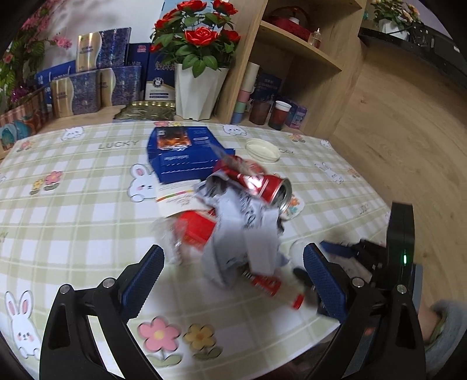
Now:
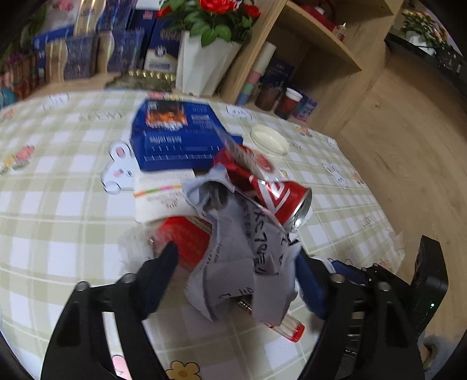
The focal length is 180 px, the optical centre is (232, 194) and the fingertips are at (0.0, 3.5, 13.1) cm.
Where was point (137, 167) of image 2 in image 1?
[156, 182]
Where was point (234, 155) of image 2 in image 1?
[226, 162]
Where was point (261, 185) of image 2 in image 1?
[245, 179]
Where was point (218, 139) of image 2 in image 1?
[216, 154]
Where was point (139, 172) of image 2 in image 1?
[158, 184]
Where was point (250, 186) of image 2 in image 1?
[238, 180]
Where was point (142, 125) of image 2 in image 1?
[155, 149]
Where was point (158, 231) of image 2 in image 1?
[177, 221]
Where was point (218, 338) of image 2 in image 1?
[229, 304]
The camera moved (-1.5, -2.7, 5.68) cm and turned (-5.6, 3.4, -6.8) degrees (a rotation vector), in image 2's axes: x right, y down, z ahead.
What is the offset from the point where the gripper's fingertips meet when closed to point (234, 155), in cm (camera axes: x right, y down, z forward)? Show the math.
Same point in image 1: (226, 162)
Lens distortion: small
Without the rotation = (226, 162) rotated by (5.6, -3.4, 6.8) degrees = (220, 142)
Shift in x = 220 − 234 = -14 px
Pixels from centre = 220 − 232 = -12 px
Depth = (focal length × move right − pixels from centre × move ahead) / shift = (180 × (-1.5) − (-12) × 5.68) / (-14) = (-270 − (-68.16)) / (-14) = -201.84 / (-14) = 14.4 cm
Right of the camera = (x − centre x) × depth / focal length = (234 − 232) × 14.4 / 180 = 0.2 cm
Down from the camera = (y − centre y) × depth / focal length = (155 − 194) × 14.4 / 180 = -3.1 cm
From the fingertips = (right, down, depth) − fingertips = (0.2, -3.1, 14.4) − (0.0, 3.5, 13.1) = (0.2, -6.6, 1.3) cm
If I closed now, would that point be between the fingertips? no
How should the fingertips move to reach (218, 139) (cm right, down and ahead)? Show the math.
Same point in image 1: (216, 154)
Lens distortion: small
Without the rotation = (216, 154) rotated by (5.6, -3.4, 6.8) degrees = (211, 132)
Shift in x = 211 − 218 = -7 px, too small to triangulate
Estimated depth ≈ 19.6 cm
Right of the camera = (x − centre x) × depth / focal length = (218 − 232) × 19.6 / 180 = -1.5 cm
Down from the camera = (y − centre y) × depth / focal length = (139 − 194) × 19.6 / 180 = -6.0 cm
From the fingertips = (right, down, depth) − fingertips = (-1.5, -6.0, 19.6) − (0.0, 3.5, 13.1) = (-1.5, -9.5, 6.5) cm
If I closed now, would that point be between the fingertips? no
